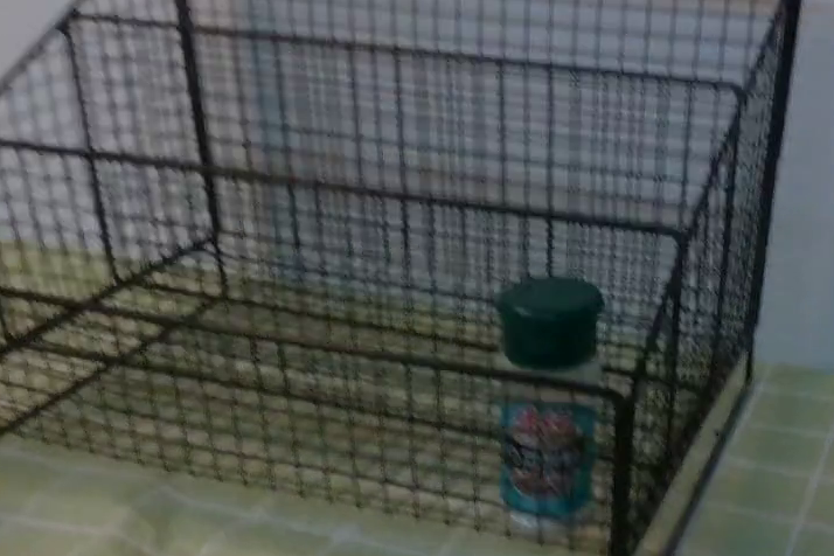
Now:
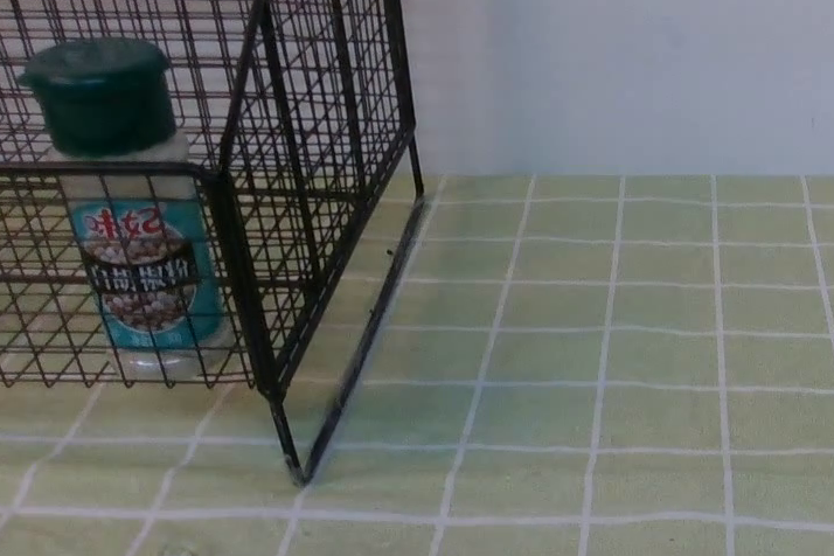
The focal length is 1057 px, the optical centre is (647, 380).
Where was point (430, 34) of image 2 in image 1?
[779, 243]
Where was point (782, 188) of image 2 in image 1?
out of view
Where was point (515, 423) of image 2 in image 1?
out of view
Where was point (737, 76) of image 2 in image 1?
out of view
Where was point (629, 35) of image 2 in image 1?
out of view
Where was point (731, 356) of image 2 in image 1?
out of view
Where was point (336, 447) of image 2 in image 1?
out of view
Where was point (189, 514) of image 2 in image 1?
out of view
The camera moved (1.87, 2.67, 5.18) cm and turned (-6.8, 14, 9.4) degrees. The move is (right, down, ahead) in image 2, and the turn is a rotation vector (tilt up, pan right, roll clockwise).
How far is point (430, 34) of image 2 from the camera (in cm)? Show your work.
Match in image 1: (779, 243)
Lens distortion: small
With the camera's turn undone = (779, 243) rotated by (6.8, -14, -9.4) degrees = (485, 113)
Shift in y = 113 - 34 = 79 px
Pixels from centre = 113 - 380 = -267 px
Depth = (focal length * move down - pixels from centre * move ahead) / shift = (1057 * 2.67 - (-267) * 5.18) / 79 = (2822.19 - (-1383.06)) / 79 = 4205.25 / 79 = 53.2 cm
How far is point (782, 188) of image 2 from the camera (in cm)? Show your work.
Match in image 1: out of view, so can't triangulate
Estimated depth: about 55.6 cm
